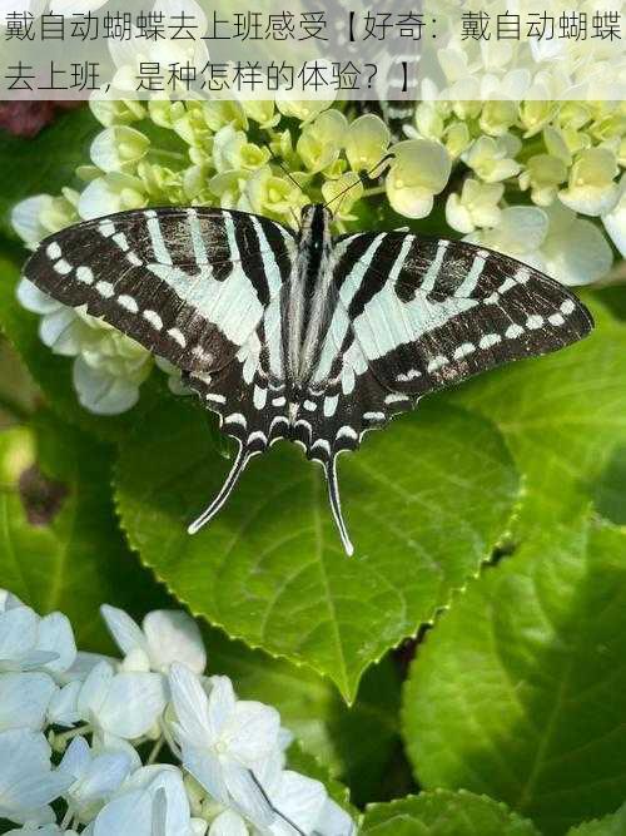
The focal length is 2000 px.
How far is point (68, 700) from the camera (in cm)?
25.8
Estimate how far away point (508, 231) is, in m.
0.297
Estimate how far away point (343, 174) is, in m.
0.282
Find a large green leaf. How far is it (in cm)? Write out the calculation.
Position in the image: (294, 535)
Opposite edges: (129, 535), (505, 524)
Size in the image = sqrt((505 - 129)^2 + (535 - 524)^2) = 376 px
Physical size ≈ 5.9 cm
Depth = focal length * physical size / size in the image = 2000 * 5.9 / 376 = 31.4 cm
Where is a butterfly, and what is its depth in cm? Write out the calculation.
Position in the image: (304, 320)
Opposite edges: (24, 270), (585, 335)
Size in the image = sqrt((585 - 24)^2 + (335 - 270)^2) = 565 px
Physical size ≈ 8.3 cm
Depth = focal length * physical size / size in the image = 2000 * 8.3 / 565 = 29.4 cm
